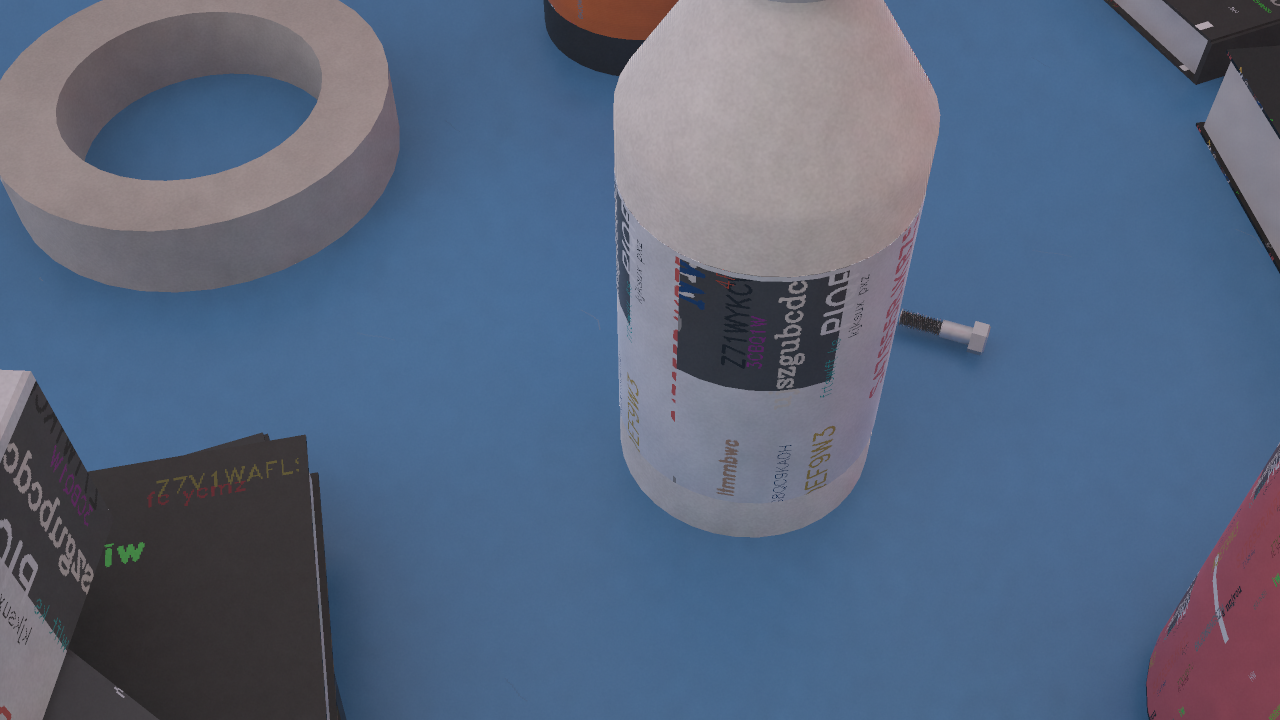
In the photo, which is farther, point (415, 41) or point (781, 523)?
point (415, 41)

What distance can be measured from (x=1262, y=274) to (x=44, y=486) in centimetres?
31.7

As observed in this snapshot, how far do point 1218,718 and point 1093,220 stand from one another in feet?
0.570

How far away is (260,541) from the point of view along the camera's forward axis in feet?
0.925

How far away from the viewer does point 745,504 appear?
313mm

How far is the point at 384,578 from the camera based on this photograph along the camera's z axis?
317 millimetres

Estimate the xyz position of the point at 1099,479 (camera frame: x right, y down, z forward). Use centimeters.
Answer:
(11.4, 3.0, 33.4)

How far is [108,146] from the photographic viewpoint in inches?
16.25

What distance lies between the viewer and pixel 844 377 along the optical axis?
0.283 metres

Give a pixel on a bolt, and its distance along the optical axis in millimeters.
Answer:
(949, 330), 357 millimeters

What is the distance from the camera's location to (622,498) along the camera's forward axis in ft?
1.085

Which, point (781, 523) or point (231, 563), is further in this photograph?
point (781, 523)

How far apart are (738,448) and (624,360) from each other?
0.109 feet

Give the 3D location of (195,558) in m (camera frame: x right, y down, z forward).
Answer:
(-0.092, 0.041, 0.279)

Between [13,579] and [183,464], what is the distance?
0.071 metres

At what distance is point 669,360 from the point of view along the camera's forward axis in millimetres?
283

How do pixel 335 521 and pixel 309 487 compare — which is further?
pixel 335 521

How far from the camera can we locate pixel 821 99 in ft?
0.768
